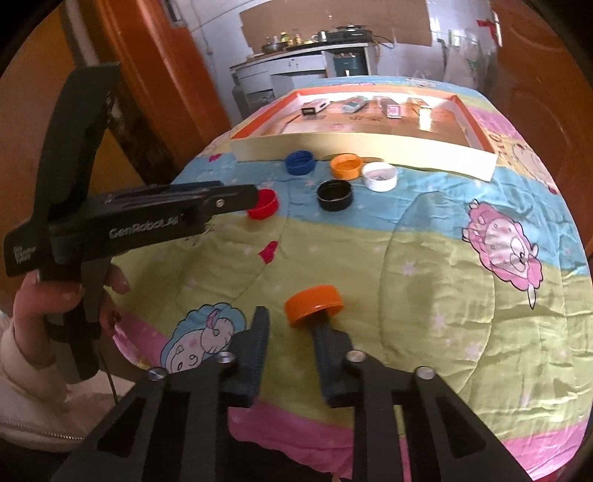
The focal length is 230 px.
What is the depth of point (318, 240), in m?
0.16
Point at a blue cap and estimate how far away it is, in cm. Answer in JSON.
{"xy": [299, 163], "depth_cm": 22.4}
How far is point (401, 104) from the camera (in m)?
0.29
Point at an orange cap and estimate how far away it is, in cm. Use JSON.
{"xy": [315, 298], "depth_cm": 10.6}
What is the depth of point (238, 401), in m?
0.07
